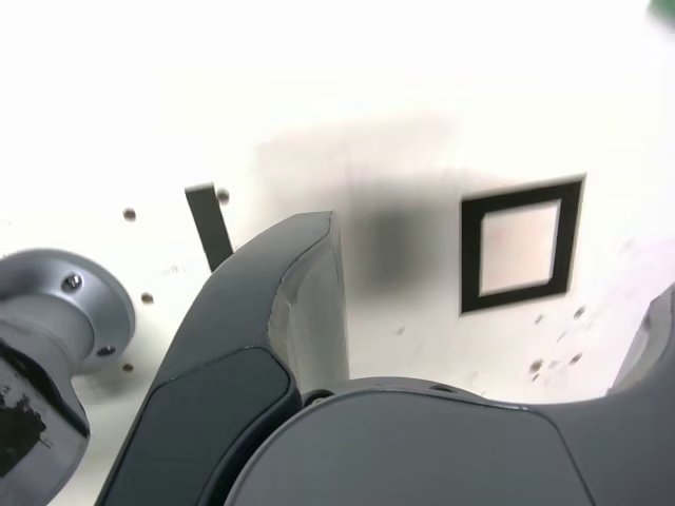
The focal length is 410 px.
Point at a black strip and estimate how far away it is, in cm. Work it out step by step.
Pixel: (203, 200)
Edge pixels: (198, 230), (224, 222)
Size in pixels = sqrt((224 - 198)^2 + (230 - 222)^2) = 27 px
Physical size: about 1.9 cm
Distance from the camera = focal length * physical size / size in pixels = 410 * 1.9 / 27 = 28.9 cm
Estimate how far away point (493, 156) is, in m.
0.292
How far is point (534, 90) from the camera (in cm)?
27.4
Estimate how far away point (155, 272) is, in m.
0.299
